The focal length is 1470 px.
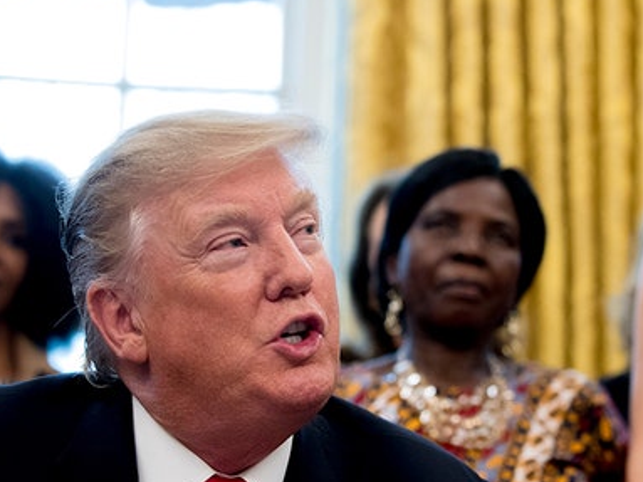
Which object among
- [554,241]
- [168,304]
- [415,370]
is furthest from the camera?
[554,241]

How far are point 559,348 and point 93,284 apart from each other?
9.17 feet

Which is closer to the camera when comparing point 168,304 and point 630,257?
point 168,304

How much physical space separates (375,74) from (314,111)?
0.32 meters

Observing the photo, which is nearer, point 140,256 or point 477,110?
point 140,256

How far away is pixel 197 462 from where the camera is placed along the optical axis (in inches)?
78.2

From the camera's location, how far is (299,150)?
2.08m

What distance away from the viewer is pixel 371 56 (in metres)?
4.67

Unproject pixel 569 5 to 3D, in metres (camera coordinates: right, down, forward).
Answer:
(0.80, -0.76, 4.74)

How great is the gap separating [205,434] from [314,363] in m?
0.19

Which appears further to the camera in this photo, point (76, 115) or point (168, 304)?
point (76, 115)

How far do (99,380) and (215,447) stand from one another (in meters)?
0.25

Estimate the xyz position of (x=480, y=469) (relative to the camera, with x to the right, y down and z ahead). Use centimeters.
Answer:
(33, 48, 306)

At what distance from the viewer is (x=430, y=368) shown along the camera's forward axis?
10.7 ft

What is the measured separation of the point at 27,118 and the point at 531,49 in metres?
1.63

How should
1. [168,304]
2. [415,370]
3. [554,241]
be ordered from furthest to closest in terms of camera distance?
[554,241]
[415,370]
[168,304]

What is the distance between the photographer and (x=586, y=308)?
462 centimetres

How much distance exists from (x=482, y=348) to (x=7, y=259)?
1134 millimetres

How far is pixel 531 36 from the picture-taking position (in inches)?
186

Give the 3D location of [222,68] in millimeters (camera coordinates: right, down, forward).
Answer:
(-334, -583, 4979)

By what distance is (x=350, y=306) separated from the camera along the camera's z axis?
418cm

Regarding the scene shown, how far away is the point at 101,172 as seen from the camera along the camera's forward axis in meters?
2.05

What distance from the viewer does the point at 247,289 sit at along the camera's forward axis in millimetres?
1921
